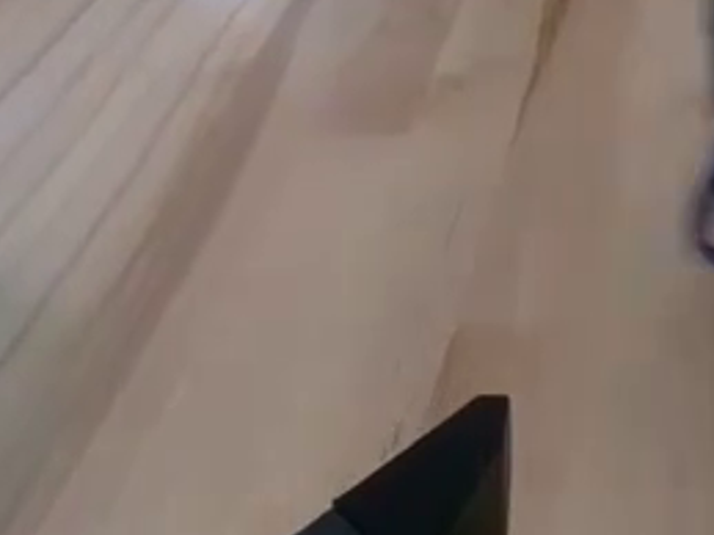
pixel <6, 180> depth from viewpoint - 43 cm
pixel <326, 362> depth from viewpoint - 31 cm
pixel <216, 108> depth from viewpoint - 44 cm
camera-nearest of pixel <461, 522> and pixel <285, 404> - Pixel <461, 522>
depth of pixel <489, 370> - 29 cm
pixel <114, 497> depth from viewpoint - 30 cm
